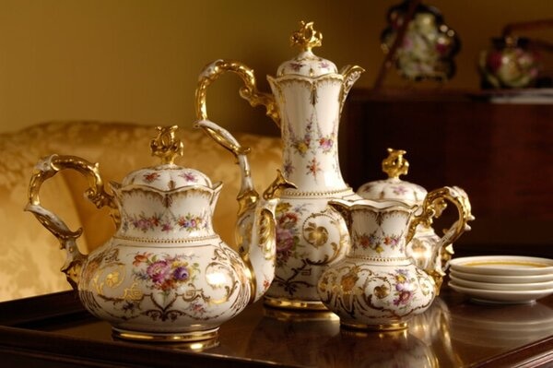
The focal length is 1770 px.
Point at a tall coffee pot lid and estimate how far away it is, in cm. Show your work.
Pixel: (307, 54)
Opposite edges: (307, 23), (307, 76)
Apparent size = 76 - 23 = 53 px
Real size ≈ 4.9 cm
Depth = focal length * real size / apparent size = 1770 * 4.9 / 53 = 163.6 cm
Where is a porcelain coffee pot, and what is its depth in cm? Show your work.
Pixel: (303, 160)
Opposite edges: (300, 22), (311, 307)
Apparent size = sqrt((311 - 300)^2 + (307 - 22)^2) = 285 px
Real size ≈ 26.5 cm
Depth = focal length * real size / apparent size = 1770 * 26.5 / 285 = 164.6 cm
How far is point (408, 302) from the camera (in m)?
1.514
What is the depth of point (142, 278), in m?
1.441
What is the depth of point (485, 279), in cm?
169.1
